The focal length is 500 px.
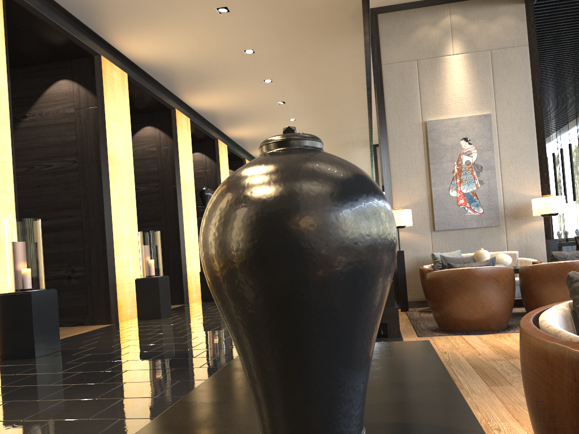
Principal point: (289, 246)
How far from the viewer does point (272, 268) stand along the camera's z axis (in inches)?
25.8

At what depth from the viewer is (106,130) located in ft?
25.5

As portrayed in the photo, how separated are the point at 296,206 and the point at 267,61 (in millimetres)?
9066

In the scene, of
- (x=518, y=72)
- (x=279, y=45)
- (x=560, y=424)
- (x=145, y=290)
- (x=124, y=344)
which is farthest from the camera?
(x=279, y=45)

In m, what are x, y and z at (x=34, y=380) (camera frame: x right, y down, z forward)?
(-1.98, 1.04, 3.89)

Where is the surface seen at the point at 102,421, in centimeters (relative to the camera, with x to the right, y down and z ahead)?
(-100, 94, 268)

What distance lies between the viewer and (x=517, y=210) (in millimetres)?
6621

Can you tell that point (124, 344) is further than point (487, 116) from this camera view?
No

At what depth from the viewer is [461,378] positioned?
3037 millimetres

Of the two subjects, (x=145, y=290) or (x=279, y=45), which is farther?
(x=279, y=45)

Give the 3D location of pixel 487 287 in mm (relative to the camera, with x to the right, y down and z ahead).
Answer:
(1739, 359, 4406)

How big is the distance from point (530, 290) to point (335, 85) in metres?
7.28

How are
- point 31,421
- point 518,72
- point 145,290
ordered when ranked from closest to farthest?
point 31,421 → point 518,72 → point 145,290

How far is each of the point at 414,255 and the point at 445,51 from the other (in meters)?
2.81

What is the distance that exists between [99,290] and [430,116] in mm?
5457

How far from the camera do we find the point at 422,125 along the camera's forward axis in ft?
22.4

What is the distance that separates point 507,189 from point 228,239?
6706 millimetres

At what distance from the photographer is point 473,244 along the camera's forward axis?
6709 millimetres

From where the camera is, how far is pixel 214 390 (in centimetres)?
112

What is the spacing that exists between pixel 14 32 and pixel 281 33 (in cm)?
382

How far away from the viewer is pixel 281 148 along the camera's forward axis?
2.48 feet

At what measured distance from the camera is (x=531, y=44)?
661 cm

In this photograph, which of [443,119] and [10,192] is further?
[443,119]
